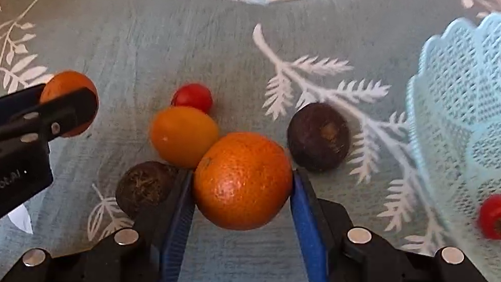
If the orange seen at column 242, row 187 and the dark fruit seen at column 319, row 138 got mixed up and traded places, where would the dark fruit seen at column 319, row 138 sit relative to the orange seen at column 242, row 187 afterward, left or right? left
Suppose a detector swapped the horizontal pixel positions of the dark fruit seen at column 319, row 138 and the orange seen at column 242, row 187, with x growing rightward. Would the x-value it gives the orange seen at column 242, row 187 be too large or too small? too large
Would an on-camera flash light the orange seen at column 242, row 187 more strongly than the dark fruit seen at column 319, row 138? yes
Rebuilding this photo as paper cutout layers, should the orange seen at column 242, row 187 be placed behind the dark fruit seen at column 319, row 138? no
